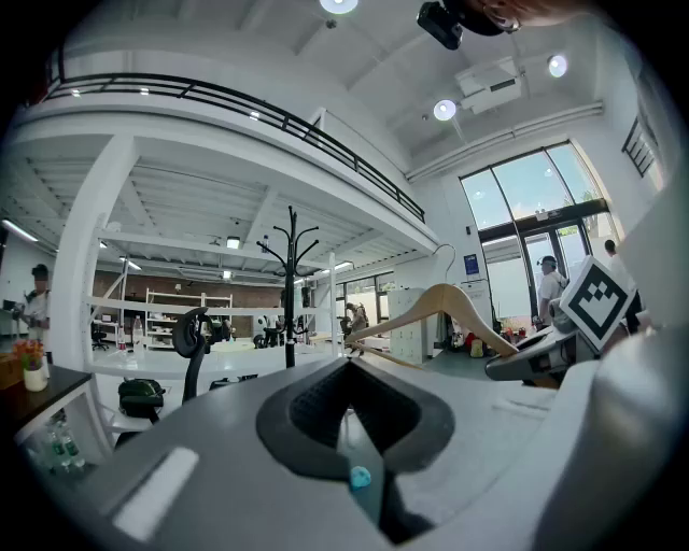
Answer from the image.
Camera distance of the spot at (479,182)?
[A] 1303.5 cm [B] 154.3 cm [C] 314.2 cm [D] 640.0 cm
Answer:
C
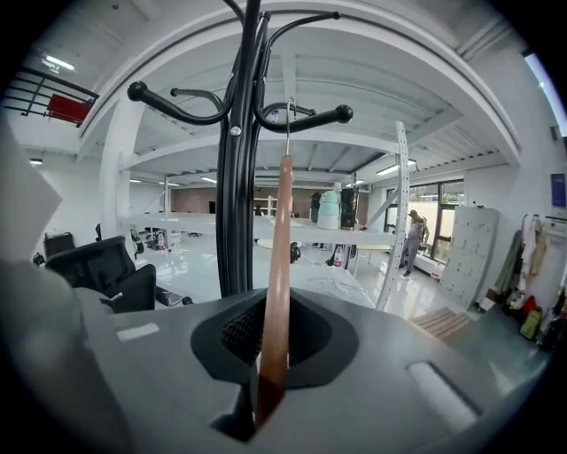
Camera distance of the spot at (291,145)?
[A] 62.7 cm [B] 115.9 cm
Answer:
A
